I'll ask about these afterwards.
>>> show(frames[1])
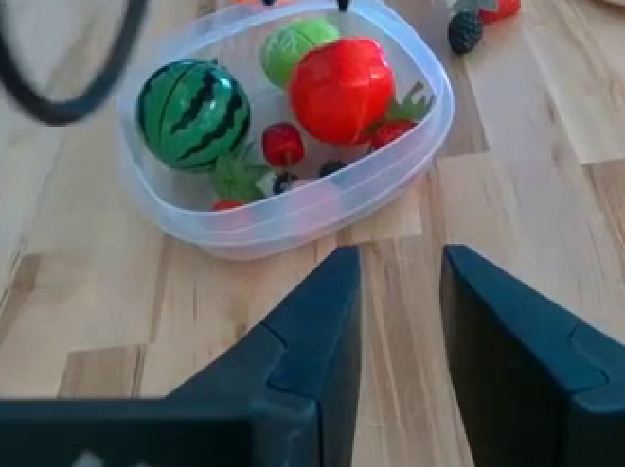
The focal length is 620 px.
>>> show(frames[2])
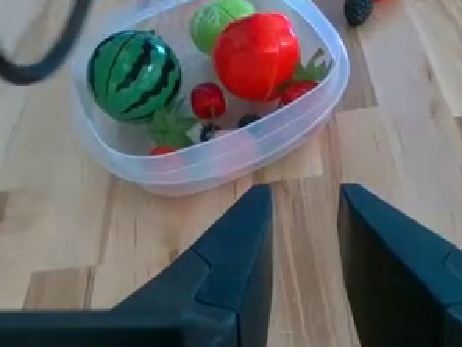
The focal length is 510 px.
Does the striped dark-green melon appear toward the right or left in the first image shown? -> left
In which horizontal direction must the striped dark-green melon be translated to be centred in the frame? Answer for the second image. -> right
